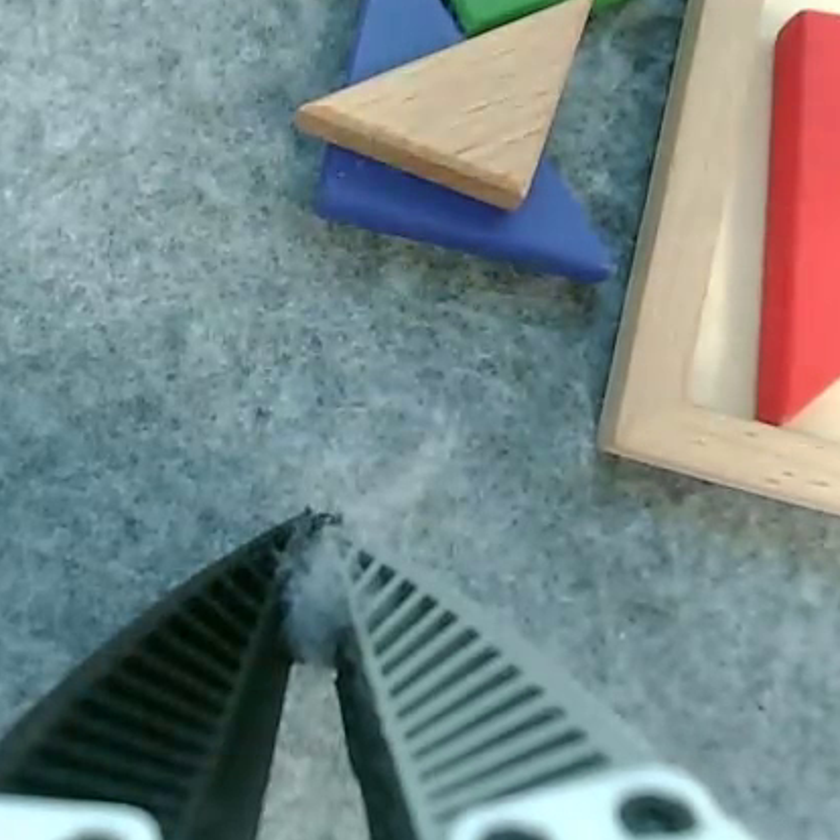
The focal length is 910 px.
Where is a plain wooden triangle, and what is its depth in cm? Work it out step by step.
Position in the image: (461, 118)
Opposite edges: (441, 52), (502, 205)
Apparent size = √((502 - 441)² + (205 - 52)²) = 165 px
Actual size ≈ 2.4 cm
Distance = focal length × actual size / apparent size = 910 × 2.4 / 165 = 13.2 cm
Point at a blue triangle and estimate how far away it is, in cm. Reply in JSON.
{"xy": [546, 234], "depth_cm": 13.9}
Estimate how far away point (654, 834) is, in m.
0.074
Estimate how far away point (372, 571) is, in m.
0.111
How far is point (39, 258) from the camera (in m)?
0.141
